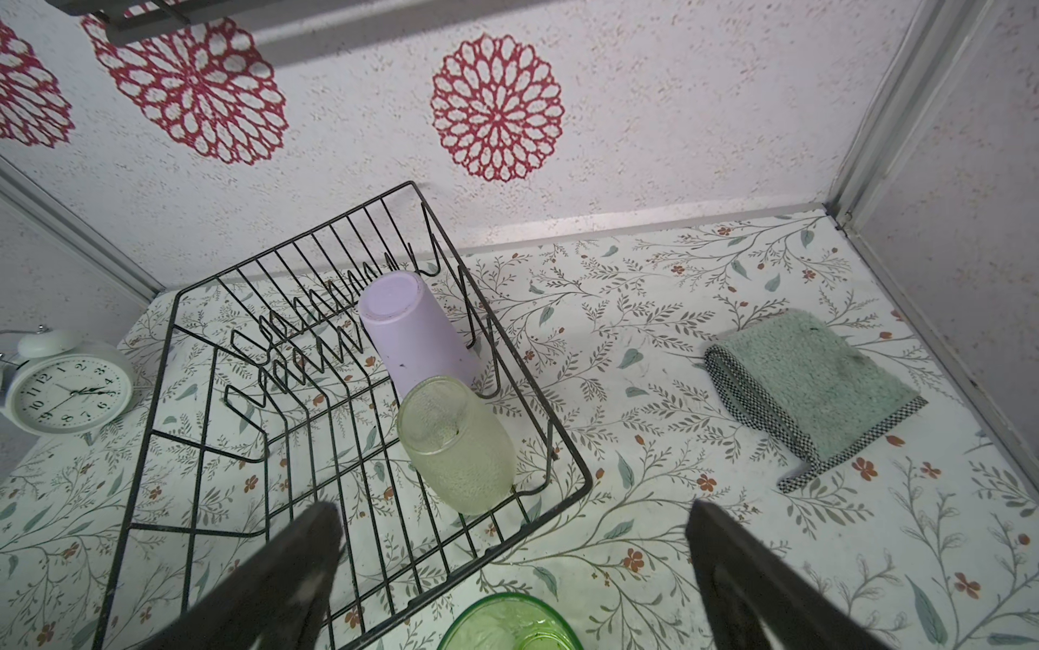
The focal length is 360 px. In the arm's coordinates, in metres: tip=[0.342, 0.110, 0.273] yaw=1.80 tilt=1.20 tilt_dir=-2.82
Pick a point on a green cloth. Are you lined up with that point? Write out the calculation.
Green cloth: at (795, 382)
Spot straight below the gripper: (588, 612)
Offset right in the picture ≈ 0.217 m
Offset up in the picture ≈ 0.155 m
Picture right, in the arm's axes = (cos(yaw), sin(yaw)) = (cos(1.80), sin(1.80)) = (-0.227, 0.974)
Picture up, in the arm's axes = (-sin(yaw), cos(yaw)) = (-0.974, -0.227)
Move = offset right · picture right + offset up · picture up = 0.217 · (-0.227, 0.974) + 0.155 · (-0.974, -0.227) = (-0.200, 0.176) m
Goal = tip + move = (0.342, 0.110) + (-0.200, 0.176) = (0.142, 0.286) m
Distance to move = √((-0.200)² + 0.176²) = 0.266 m
Lined up (within 0.02 m)? 0.266 ≥ 0.02, so no
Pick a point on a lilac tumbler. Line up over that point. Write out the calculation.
Lilac tumbler: at (413, 335)
Spot straight below the gripper: (588, 612)
Offset right in the picture ≈ -0.116 m
Offset up in the picture ≈ 0.174 m
Picture right, in the arm's axes = (cos(yaw), sin(yaw)) = (cos(1.80), sin(1.80)) = (-0.227, 0.974)
Picture up, in the arm's axes = (-sin(yaw), cos(yaw)) = (-0.974, -0.227)
Move = offset right · picture right + offset up · picture up = -0.116 · (-0.227, 0.974) + 0.174 · (-0.974, -0.227) = (-0.143, -0.152) m
Goal = tip + move = (0.342, 0.110) + (-0.143, -0.152) = (0.199, -0.042) m
Distance to move = √((-0.143)² + (-0.152)²) = 0.209 m
Lined up before moving (within 0.02 m)? 0.209 ≥ 0.02, so no
